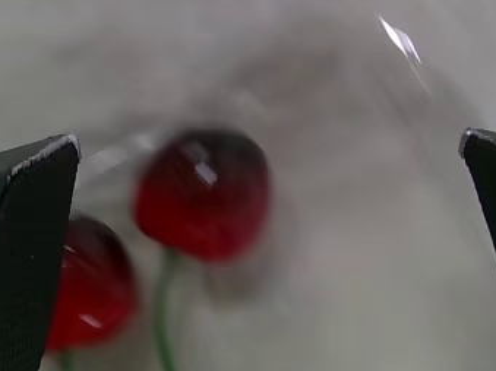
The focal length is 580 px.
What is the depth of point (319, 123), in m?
0.146
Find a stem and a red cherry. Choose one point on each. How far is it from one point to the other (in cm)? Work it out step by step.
Stem: pixel (66, 362), depth ~ 13.0 cm
Red cherry: pixel (202, 194), depth ~ 11.8 cm
Difference in the image plane ~ 5.2 cm
Depth difference = 13.0 - 11.8 = 1.2 cm
Total distance = sqrt(difference in the image plane**2 + depth difference**2) = sqrt(5.2**2 + 1.2**2) = 5.3 cm
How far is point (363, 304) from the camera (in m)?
0.133
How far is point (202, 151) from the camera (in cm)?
12.1
